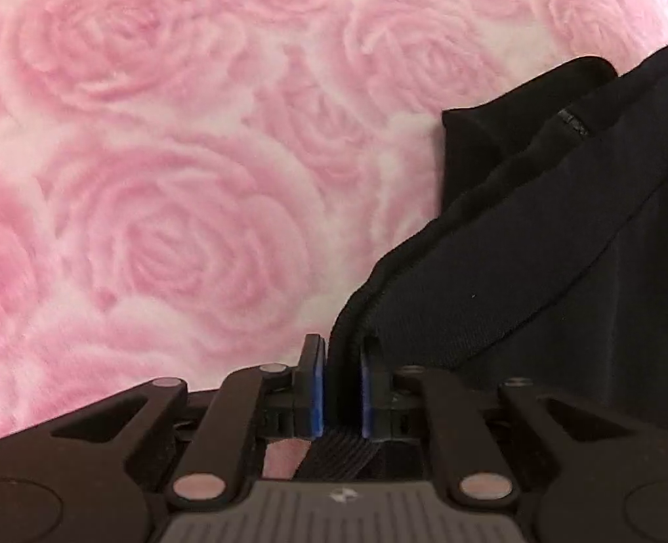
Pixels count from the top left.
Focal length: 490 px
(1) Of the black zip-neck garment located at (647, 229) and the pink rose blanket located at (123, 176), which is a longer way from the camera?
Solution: Looks like the black zip-neck garment.
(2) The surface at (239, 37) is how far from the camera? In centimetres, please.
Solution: Depth: 25.7cm.
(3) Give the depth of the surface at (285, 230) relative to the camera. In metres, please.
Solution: 0.243m from the camera.
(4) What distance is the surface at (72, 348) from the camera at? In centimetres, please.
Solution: Around 21.1cm.
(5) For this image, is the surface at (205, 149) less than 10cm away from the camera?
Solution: No.
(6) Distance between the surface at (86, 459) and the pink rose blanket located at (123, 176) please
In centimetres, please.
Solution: The distance is about 19.2cm.
